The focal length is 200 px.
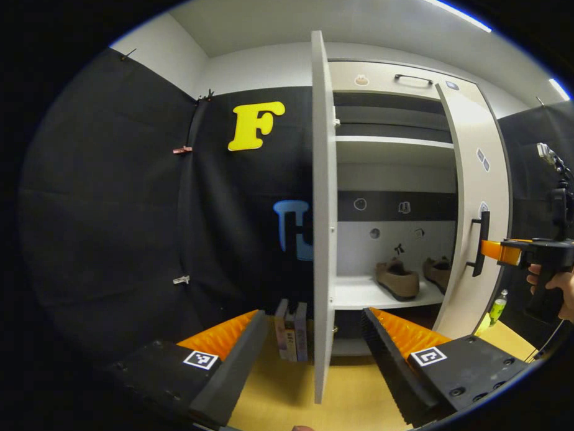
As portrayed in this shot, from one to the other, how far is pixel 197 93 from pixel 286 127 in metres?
0.769

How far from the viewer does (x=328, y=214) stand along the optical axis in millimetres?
176

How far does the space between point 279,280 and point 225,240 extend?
0.325m

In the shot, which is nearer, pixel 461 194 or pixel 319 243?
pixel 319 243

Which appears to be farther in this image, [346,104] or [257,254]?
[257,254]

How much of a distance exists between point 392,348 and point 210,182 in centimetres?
94.3

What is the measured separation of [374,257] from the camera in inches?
25.57

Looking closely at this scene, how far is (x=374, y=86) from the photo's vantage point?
40.4 cm

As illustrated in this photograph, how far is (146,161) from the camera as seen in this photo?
66.2cm

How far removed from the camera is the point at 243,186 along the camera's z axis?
900 millimetres

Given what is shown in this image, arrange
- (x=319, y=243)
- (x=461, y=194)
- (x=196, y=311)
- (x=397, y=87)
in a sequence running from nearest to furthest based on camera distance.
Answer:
(x=319, y=243) < (x=461, y=194) < (x=397, y=87) < (x=196, y=311)

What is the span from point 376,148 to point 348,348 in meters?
0.659

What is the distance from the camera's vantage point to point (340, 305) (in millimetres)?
423

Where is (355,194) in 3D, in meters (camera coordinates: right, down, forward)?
(0.236, -0.082, 0.660)

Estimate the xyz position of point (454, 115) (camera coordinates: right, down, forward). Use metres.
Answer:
(0.353, -0.256, 0.259)

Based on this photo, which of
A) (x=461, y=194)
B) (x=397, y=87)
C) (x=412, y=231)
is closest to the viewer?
(x=461, y=194)

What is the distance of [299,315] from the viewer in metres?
0.500

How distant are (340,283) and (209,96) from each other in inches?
52.20

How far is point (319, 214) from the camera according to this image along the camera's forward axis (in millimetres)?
179

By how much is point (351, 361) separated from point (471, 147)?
795mm

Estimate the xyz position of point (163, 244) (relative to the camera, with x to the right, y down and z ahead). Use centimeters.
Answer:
(-53.9, 13.4, 72.7)

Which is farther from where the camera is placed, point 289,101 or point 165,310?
point 289,101

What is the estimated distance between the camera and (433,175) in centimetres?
58.3
